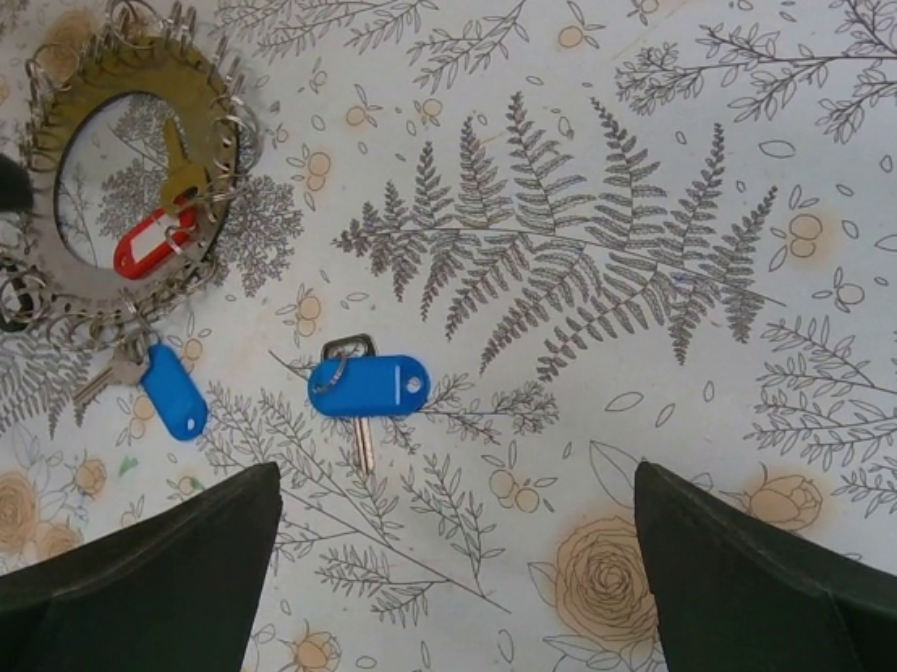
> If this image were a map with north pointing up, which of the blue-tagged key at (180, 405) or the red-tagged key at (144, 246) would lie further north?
The red-tagged key
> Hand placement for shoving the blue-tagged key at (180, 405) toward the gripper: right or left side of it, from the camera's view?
Left
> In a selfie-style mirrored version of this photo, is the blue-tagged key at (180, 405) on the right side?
Yes
